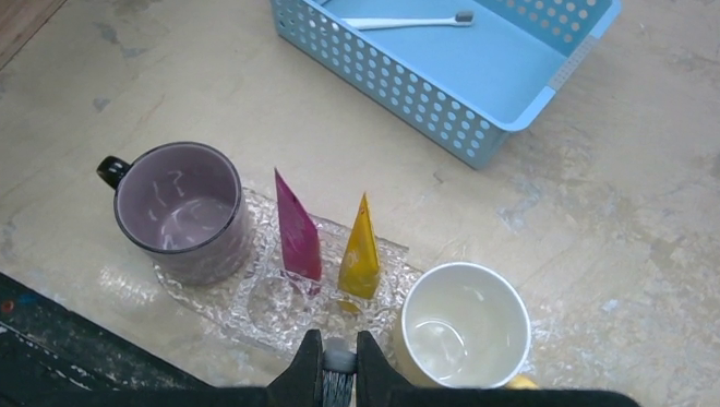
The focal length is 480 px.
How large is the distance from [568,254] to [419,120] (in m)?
0.185

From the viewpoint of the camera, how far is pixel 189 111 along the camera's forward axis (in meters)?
0.472

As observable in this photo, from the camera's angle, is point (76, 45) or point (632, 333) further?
point (76, 45)

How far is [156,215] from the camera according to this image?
0.386m

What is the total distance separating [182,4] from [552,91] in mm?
405

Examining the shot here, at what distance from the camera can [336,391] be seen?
0.123 meters

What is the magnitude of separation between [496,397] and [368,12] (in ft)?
1.826

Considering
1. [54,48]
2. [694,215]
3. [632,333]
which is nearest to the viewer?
[632,333]

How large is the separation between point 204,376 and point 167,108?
0.868 feet

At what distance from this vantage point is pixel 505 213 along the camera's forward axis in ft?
1.464

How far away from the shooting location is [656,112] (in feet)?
1.677

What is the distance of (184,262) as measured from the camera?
1.083 ft

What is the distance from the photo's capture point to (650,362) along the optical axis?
15.51 inches

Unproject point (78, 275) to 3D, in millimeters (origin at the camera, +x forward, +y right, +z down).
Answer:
(393, -241, 61)

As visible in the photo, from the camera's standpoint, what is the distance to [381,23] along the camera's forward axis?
530 mm

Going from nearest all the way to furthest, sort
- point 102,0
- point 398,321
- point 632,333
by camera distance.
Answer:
point 398,321 < point 632,333 < point 102,0

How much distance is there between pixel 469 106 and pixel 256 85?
22.4cm

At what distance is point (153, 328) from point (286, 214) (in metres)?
0.180

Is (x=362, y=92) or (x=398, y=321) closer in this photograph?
(x=398, y=321)

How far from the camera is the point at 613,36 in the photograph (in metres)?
0.557

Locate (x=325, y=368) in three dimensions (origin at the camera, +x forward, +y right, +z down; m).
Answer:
(0.122, -0.009, 0.043)

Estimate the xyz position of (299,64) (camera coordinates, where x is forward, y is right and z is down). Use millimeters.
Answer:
(507, -65, -147)

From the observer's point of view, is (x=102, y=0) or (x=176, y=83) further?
(x=102, y=0)
